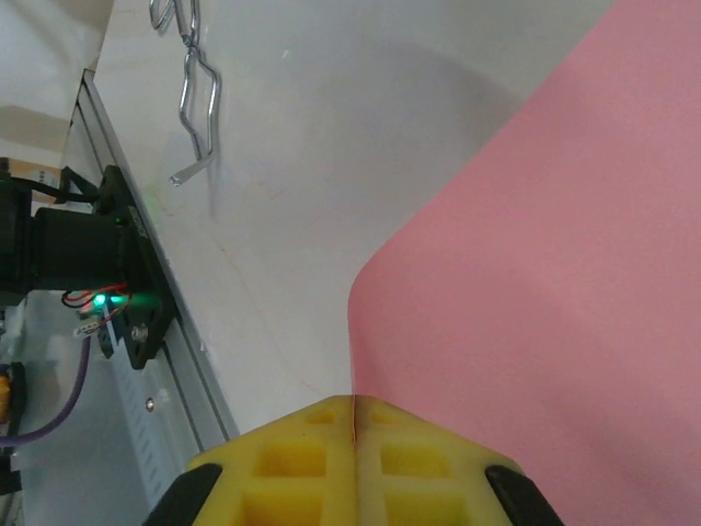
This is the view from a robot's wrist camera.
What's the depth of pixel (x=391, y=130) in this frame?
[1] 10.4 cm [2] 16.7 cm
[2]

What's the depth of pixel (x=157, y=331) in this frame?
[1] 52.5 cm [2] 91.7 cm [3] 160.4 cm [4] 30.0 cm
[4]

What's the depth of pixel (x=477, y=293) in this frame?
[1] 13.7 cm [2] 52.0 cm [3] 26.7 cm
[1]

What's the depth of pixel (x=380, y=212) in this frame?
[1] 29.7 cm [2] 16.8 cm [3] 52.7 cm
[2]

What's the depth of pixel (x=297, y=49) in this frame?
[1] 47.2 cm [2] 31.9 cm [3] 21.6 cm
[3]

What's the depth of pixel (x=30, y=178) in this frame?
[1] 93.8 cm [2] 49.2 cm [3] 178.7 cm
[2]

